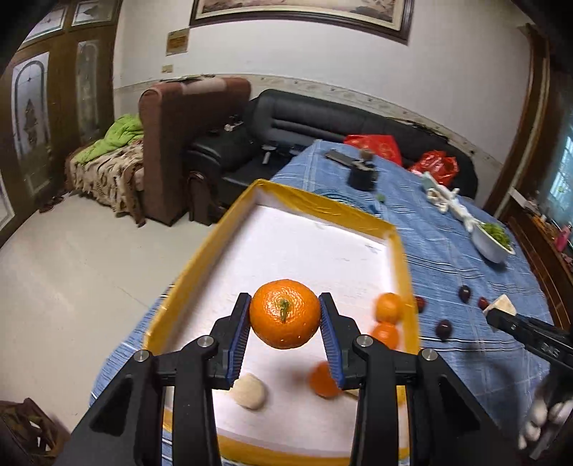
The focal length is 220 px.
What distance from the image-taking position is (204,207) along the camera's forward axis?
52.71 inches

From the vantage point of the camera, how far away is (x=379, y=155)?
111.0 cm

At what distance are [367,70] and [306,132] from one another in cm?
73.0

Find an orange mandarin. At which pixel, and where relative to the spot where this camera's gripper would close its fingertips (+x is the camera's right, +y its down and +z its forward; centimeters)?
(285, 314), offset (0.0, -0.3, -3.6)

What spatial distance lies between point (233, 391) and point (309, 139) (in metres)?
1.487

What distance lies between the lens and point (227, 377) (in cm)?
6.2

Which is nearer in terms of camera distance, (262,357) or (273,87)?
(262,357)

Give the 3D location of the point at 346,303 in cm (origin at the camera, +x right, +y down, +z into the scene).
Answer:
(7.0, 7.0, 23.9)

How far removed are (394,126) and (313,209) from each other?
54.49 inches

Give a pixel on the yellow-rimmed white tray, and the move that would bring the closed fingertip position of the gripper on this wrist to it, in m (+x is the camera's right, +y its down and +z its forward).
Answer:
[315, 197], offset (0.045, -0.100, 0.194)

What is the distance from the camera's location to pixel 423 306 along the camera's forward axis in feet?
0.789

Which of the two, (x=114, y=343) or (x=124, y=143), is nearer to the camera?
(x=114, y=343)

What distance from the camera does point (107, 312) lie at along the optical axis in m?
0.835

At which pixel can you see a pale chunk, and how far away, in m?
(249, 391), 0.137 m

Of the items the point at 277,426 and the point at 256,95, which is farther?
the point at 256,95

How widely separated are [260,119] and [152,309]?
152.8 centimetres

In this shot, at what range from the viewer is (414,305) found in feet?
0.665

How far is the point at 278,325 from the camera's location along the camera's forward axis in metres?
0.093

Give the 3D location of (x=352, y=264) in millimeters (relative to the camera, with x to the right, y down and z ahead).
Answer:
(90, 31, 288)

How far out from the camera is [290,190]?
0.323m
